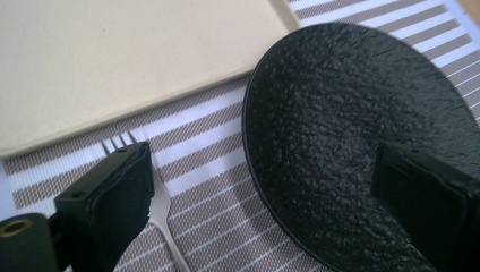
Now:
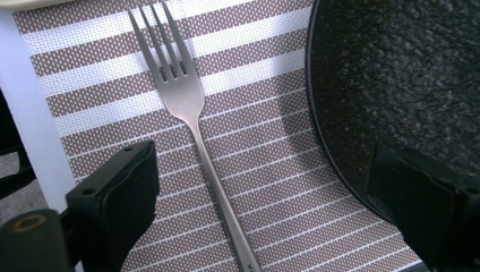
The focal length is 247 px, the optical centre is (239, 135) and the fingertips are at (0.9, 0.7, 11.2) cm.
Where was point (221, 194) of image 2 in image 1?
out of view
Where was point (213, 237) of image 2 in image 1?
out of view
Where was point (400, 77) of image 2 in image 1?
[325, 152]
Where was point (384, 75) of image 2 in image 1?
[312, 153]
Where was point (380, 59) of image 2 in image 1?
[305, 142]
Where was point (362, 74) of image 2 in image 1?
[294, 155]
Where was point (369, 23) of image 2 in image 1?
[288, 119]
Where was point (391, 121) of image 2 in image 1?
[330, 188]
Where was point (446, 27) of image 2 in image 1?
[344, 112]
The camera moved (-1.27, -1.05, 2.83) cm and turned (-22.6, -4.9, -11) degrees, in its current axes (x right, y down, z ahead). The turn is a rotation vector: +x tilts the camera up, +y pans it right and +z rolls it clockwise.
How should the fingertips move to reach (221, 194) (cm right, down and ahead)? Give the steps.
In image 1: out of view, so can't triangulate
Depth: about 14.8 cm
Right of the camera = (x - centre x) * depth / focal length = (221 - 239) * 14.8 / 247 = -1.1 cm
Down from the camera = (y - centre y) * depth / focal length = (194 - 135) * 14.8 / 247 = 3.5 cm
From the fingertips = (right, down, depth) - fingertips = (-1.1, 3.5, 14.8) - (0.9, 0.7, 11.2) = (-2.0, 2.8, 3.6) cm
Between the fingers? no
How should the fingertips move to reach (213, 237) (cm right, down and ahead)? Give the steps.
In image 1: out of view, so can't triangulate
Depth: about 15.4 cm
Right of the camera = (x - centre x) * depth / focal length = (213 - 239) * 15.4 / 247 = -1.6 cm
Down from the camera = (y - centre y) * depth / focal length = (237 - 135) * 15.4 / 247 = 6.4 cm
From the fingertips = (right, down, depth) - fingertips = (-1.6, 6.4, 15.4) - (0.9, 0.7, 11.2) = (-2.5, 5.7, 4.2) cm
Between the fingers? no
